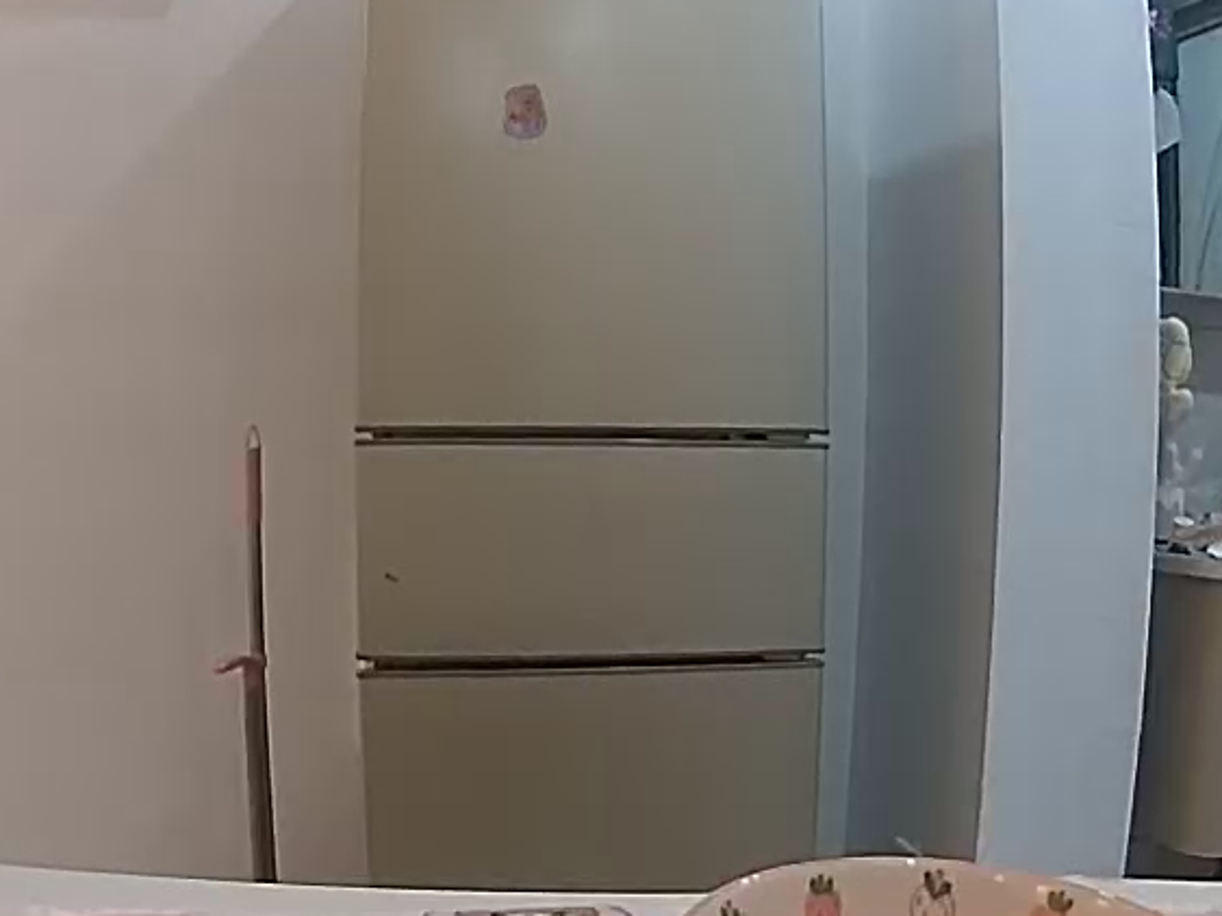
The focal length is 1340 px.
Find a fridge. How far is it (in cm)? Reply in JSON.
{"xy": [595, 263], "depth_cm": 138.9}
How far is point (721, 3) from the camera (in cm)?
138.8
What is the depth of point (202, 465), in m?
1.79
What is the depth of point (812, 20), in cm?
140.8
